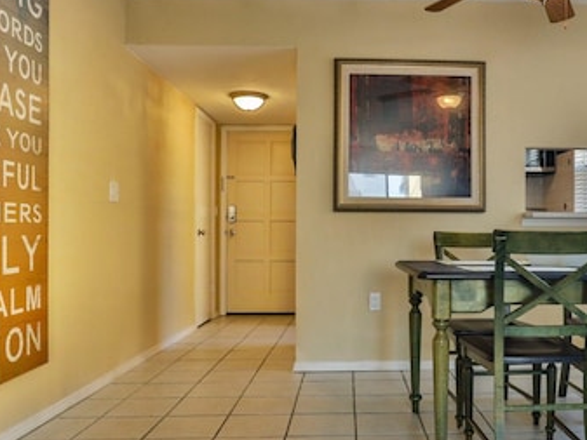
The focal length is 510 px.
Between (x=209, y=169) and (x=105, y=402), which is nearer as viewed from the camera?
(x=105, y=402)

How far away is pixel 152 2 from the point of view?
11.7 feet

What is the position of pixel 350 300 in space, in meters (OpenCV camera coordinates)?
(0.40, 0.53, 3.33)

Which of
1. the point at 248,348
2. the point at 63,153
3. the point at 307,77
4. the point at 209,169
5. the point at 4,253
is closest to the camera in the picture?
the point at 4,253

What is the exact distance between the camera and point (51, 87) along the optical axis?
2753 mm

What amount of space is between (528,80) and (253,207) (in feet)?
11.1

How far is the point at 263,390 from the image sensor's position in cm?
294

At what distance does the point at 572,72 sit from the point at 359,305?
83.7 inches

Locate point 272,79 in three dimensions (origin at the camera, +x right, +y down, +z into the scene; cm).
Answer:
(-12, -106, 401)

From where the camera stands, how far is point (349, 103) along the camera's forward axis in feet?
10.9

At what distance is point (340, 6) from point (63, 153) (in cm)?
186

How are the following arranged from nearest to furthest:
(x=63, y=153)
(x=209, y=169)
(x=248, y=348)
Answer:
(x=63, y=153) → (x=248, y=348) → (x=209, y=169)

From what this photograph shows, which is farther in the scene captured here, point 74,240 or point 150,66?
point 150,66

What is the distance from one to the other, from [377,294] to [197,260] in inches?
91.3

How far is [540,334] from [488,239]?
1.14 metres

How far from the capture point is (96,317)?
3.15m

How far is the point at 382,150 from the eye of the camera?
130 inches

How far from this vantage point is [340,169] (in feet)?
10.9

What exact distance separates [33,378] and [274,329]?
2.55 m

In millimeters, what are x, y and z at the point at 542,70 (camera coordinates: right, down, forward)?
(1672, -1009, 3186)

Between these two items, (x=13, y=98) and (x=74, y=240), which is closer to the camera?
(x=13, y=98)

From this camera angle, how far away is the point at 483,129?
322 centimetres

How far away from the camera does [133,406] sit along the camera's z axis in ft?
9.17
